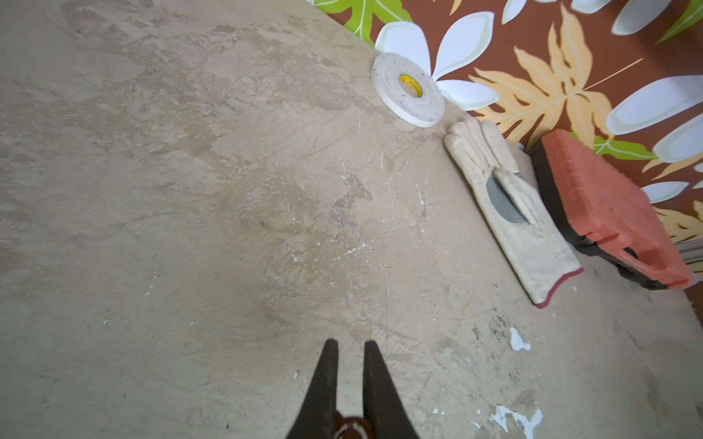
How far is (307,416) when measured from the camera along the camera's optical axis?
0.061 metres

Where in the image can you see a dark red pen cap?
[351,428]

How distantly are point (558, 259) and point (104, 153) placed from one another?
47.4 centimetres

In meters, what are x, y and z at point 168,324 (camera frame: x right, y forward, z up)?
(-0.104, 0.141, -0.058)

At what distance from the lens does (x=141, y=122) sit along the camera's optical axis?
0.591ft

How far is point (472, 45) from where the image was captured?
0.374 m

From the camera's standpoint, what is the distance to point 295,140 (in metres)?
0.234

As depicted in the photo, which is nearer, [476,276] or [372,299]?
[372,299]

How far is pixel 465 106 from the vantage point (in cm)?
44.6

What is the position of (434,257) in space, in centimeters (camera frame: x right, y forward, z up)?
(8.6, 25.0, -3.9)

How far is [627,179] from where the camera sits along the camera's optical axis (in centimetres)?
45.9

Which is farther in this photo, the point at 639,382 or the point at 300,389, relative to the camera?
the point at 639,382

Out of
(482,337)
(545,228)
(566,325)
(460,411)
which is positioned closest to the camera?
(460,411)

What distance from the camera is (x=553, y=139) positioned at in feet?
1.358

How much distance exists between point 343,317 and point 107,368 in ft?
0.437

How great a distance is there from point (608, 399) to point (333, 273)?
35.0 centimetres

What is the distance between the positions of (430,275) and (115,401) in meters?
0.229

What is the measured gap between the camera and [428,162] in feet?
1.015
